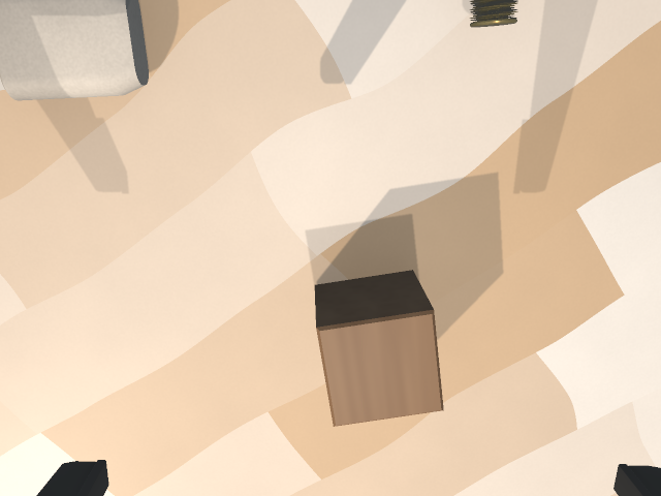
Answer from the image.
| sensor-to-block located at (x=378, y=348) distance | 5.6 inches |
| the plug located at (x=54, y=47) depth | 5.1 inches |
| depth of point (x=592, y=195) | 6.4 inches |
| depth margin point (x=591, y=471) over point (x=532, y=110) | 1.6 inches |
